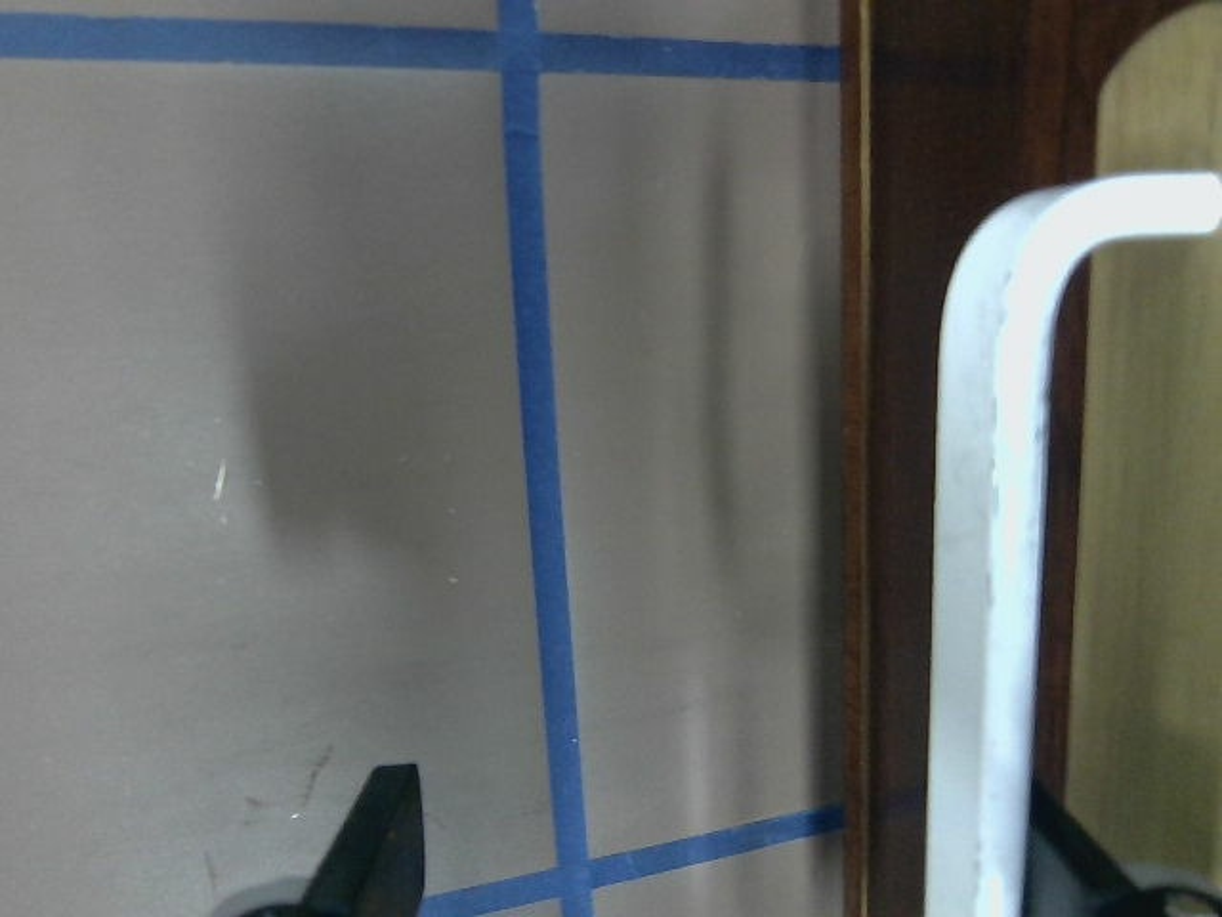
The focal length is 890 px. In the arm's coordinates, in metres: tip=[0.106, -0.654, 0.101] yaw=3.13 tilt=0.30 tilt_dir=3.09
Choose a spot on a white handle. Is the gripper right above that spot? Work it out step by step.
White handle: at (993, 537)
Spot straight below the gripper: (554, 617)
Offset right in the image ≈ 0.040 m
Offset up in the image ≈ 0.047 m
Image right, in the arm's axes = (cos(yaw), sin(yaw)) = (cos(3.13), sin(3.13)) = (-1.000, 0.012)
Image up, in the arm's axes = (-sin(yaw), cos(yaw)) = (-0.012, -1.000)
Move = offset right × image right + offset up × image up = 0.040 × (-1.000, 0.012) + 0.047 × (-0.012, -1.000) = (-0.041, -0.047) m
Target = tip + move = (0.106, -0.654) + (-0.041, -0.047) = (0.065, -0.701) m
Distance to move = √((-0.041)² + (-0.047)²) = 0.062 m
Lined up (within 0.02 m)? 0.062 ≥ 0.02, so no
